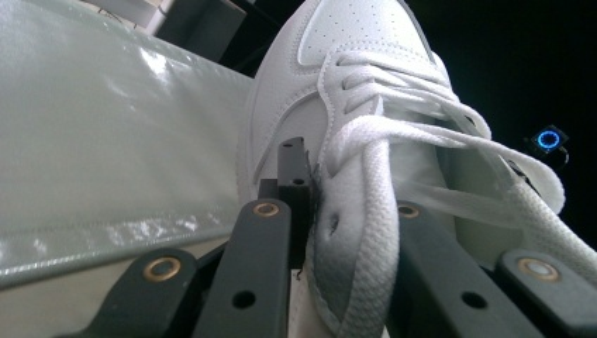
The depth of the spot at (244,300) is 53 millimetres.
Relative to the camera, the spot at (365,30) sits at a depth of 140 millimetres.
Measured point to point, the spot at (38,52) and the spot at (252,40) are 1518 millimetres apart.
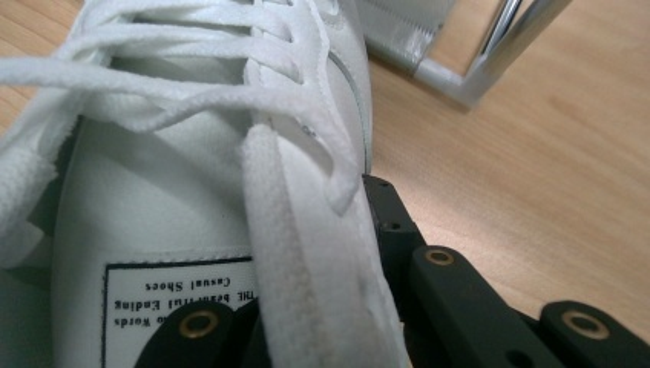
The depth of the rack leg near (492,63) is 144 millimetres.
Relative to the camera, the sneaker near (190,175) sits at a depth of 97 millimetres.
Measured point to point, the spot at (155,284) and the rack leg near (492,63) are 154 millimetres apart.
